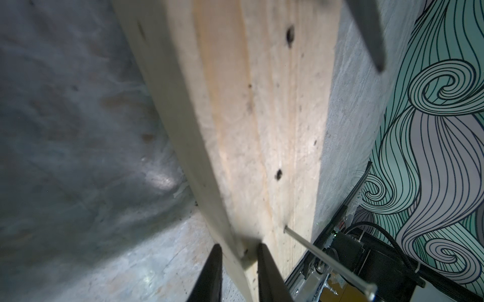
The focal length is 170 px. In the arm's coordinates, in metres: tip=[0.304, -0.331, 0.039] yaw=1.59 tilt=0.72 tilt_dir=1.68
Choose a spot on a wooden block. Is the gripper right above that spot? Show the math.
Wooden block: at (236, 62)
Where the gripper would land: (238, 250)
Gap right in the picture ≈ -0.009 m
Gap up in the picture ≈ 0.087 m
Picture right, in the arm's axes = (cos(yaw), sin(yaw)) = (cos(1.59), sin(1.59)) = (-0.019, 1.000)
Picture up, in the arm's axes = (-sin(yaw), cos(yaw)) = (-1.000, -0.019)
Move = gap right * picture right + gap up * picture up = -0.009 * (-0.019, 1.000) + 0.087 * (-1.000, -0.019) = (-0.087, -0.011) m
Goal = tip + move = (0.304, -0.331) + (-0.087, -0.011) = (0.217, -0.342) m
Length of the move = sqrt((-0.087)^2 + (-0.011)^2) = 0.088 m
Lined up (within 0.02 m)? 0.088 >= 0.02, so no
